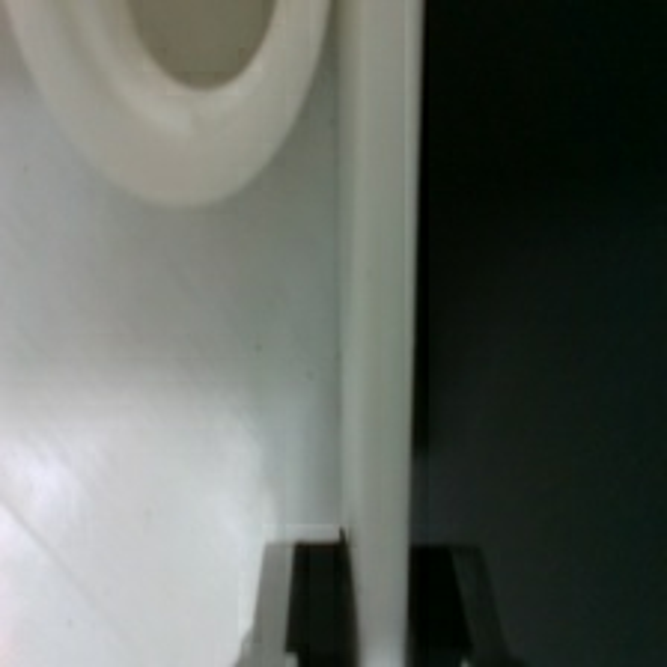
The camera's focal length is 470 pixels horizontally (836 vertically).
(1) Is the camera more than 8 cm away from pixel (591, 558)? Return JSON.
Solution: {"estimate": true}
(2) what depth is pixel (543, 40) at
[centimeters] Return JSON.
Solution: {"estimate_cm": 11.5}
(3) how far away is pixel (451, 391) from the camera in this shot
[centimeters] Return JSON.
Solution: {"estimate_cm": 13.0}
(4) How distant is pixel (558, 406) from pixel (543, 40) (centimeters)? Return JSON.
Solution: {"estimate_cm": 5.6}
